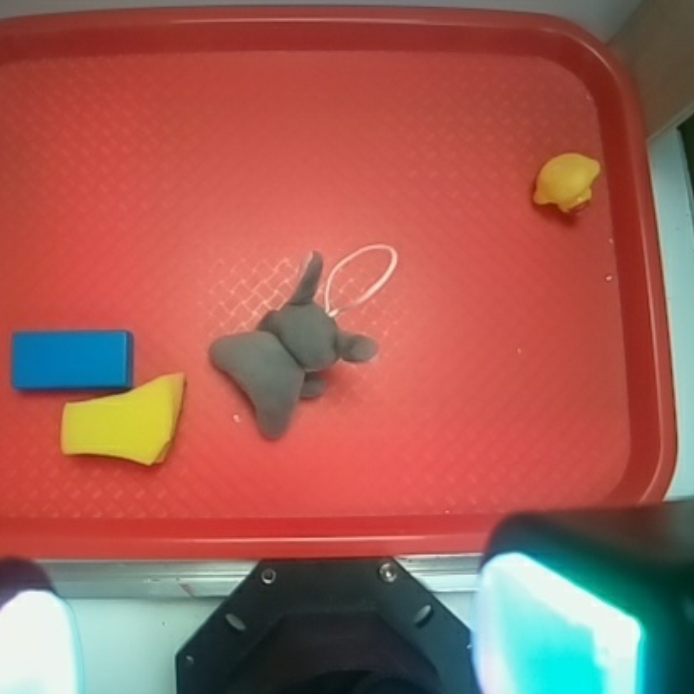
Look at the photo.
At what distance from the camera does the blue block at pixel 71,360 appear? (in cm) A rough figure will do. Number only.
28

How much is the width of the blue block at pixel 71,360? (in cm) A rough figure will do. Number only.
3

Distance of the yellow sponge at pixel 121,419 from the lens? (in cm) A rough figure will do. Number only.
26

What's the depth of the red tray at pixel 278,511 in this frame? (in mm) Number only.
284

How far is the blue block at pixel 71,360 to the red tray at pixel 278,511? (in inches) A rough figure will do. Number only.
5

